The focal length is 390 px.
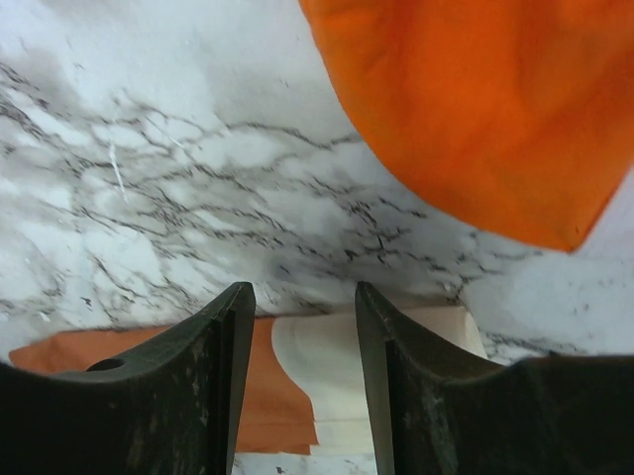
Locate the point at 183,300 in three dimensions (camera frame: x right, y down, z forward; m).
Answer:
(-0.066, 0.029, 0.186)

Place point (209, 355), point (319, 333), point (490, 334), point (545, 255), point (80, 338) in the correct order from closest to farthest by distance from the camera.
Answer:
point (209, 355), point (545, 255), point (490, 334), point (319, 333), point (80, 338)

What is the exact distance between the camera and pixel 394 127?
0.108 m

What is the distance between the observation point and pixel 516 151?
0.326ft

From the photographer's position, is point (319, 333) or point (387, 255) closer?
point (387, 255)

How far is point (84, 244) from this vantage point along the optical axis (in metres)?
0.187

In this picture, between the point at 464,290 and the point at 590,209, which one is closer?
the point at 590,209

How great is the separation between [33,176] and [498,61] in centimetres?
19.2

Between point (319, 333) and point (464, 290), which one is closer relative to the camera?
point (464, 290)

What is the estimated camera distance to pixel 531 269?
127 millimetres

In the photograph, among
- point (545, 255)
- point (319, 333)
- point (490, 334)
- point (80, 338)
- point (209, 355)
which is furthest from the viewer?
point (80, 338)

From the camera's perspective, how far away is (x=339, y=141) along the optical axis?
0.124 metres

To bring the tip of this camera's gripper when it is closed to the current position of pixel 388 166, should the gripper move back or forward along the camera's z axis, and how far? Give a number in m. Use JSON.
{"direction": "back", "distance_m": 0.032}

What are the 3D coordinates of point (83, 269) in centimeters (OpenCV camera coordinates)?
(-12.1, 1.5, 19.7)

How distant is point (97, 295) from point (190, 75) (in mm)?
137

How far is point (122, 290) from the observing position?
0.196m

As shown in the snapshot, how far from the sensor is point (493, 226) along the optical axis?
115mm

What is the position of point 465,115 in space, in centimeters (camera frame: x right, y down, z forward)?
(3.9, -3.4, 10.4)

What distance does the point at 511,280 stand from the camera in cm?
13.1

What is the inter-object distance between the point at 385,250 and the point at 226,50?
0.084 m

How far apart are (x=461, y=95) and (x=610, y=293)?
8.2cm

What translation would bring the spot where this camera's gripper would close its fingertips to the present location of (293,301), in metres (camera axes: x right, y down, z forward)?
(-0.005, 0.006, 0.016)

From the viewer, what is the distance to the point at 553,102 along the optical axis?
90mm

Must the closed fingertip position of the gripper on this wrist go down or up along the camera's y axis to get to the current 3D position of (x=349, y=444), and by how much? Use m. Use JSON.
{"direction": "down", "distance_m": 0.085}

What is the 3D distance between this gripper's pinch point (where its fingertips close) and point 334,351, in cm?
3.5

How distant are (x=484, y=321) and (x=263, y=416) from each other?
11.7cm

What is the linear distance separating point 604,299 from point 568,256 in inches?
0.80
